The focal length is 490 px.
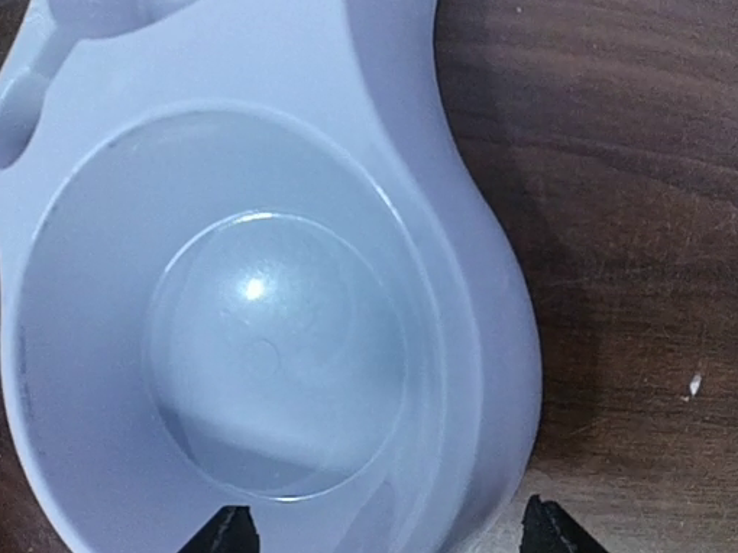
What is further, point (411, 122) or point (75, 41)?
point (75, 41)

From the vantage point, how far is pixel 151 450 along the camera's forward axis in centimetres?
13.9

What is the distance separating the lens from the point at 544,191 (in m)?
0.130

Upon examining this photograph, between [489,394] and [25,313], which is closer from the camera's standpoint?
[489,394]

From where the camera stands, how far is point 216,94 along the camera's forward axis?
0.335 ft

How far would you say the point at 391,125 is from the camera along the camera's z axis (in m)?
0.092

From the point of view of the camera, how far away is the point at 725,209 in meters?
0.115

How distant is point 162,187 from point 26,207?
44 mm

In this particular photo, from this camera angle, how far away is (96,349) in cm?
13.6

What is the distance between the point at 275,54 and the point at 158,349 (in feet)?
0.336

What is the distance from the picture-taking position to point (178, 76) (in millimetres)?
106

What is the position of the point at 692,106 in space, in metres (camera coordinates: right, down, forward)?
(0.097, -0.051, 0.119)

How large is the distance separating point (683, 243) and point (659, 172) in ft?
0.070

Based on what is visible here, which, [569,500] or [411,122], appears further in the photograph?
[569,500]

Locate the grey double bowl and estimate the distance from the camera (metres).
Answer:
(258, 287), 0.146 metres

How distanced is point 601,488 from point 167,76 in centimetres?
15.9

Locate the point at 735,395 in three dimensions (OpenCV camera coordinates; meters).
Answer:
(0.105, 0.035, 0.110)

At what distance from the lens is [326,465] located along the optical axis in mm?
137
